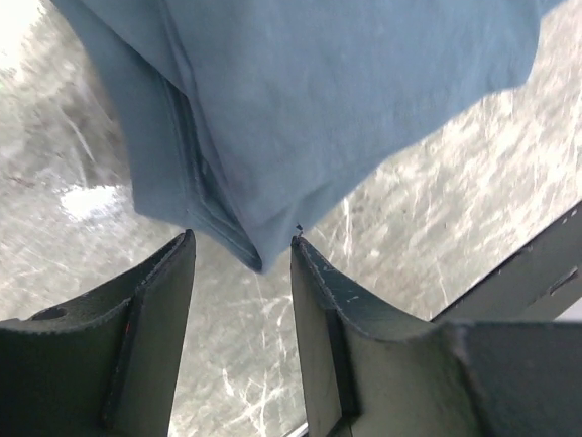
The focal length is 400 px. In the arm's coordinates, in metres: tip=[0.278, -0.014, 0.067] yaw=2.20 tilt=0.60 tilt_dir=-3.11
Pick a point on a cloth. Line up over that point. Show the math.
Cloth: pixel (266, 76)
Going straight down, the gripper lands at: (211, 199)
Error right in the picture ≈ 0.025 m
Error up in the picture ≈ 0.058 m
Picture right, in the arm's axes = (cos(yaw), sin(yaw)) = (cos(2.20), sin(2.20)) = (-0.589, 0.808)
Picture up, in the arm's axes = (-sin(yaw), cos(yaw)) = (-0.808, -0.589)
Move = error right · picture right + error up · picture up = 0.025 · (-0.589, 0.808) + 0.058 · (-0.808, -0.589) = (-0.062, -0.014) m
Goal = tip + move = (0.278, -0.014) + (-0.062, -0.014) = (0.216, -0.028) m
Distance to move = √((-0.062)² + (-0.014)²) = 0.064 m
Lined up already (within 0.02 m)? 0.064 ≥ 0.02, so no
